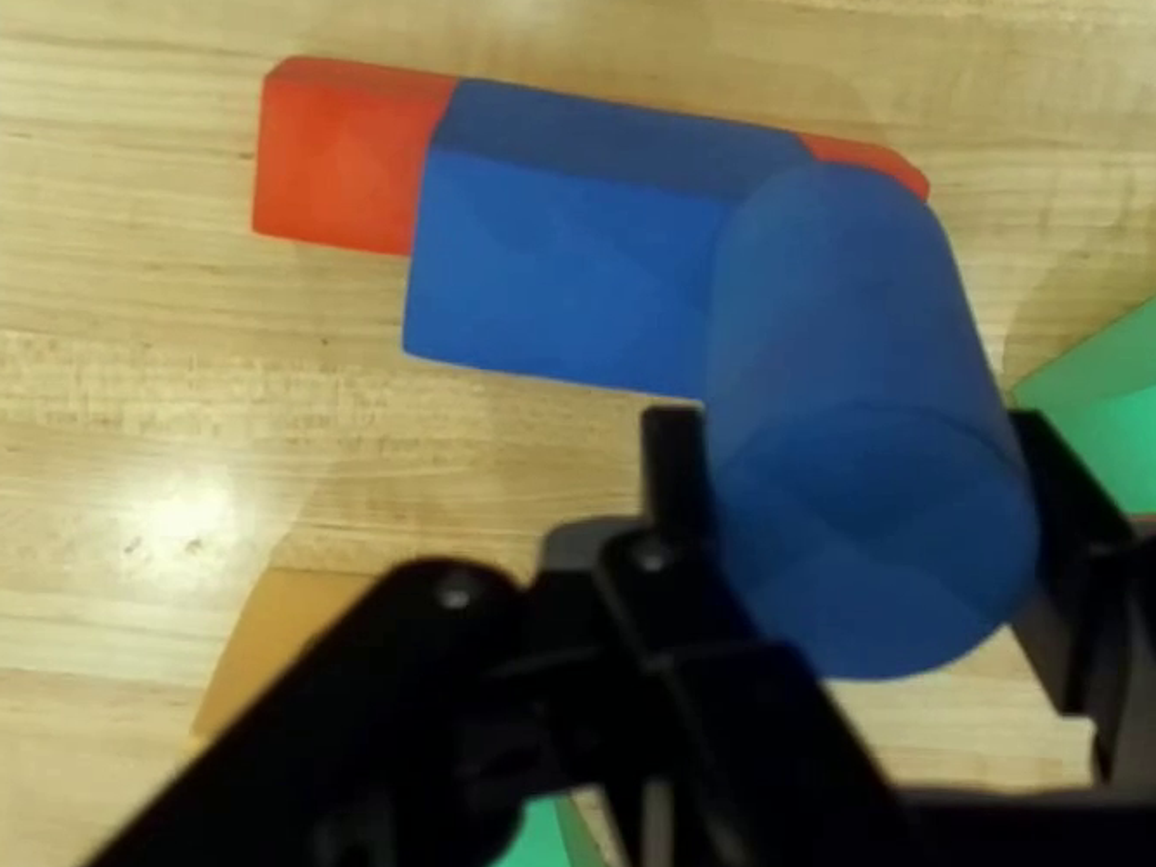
Query: Is the blue cylinder less wide than 77 millimeters?
Result: yes
Query: Across the image, toward the holed orange block located at (345, 123), which way does the blue cylinder need to go? Left or right?
Result: left
Query: quick one: in the image, would the holed orange block located at (345, 123) go down or up to get to the blue cylinder?
Result: down
Query: Against the blue cylinder, is the holed orange block located at (345, 123) nearer to or farther from the camera? Reply closer or farther.
Result: farther
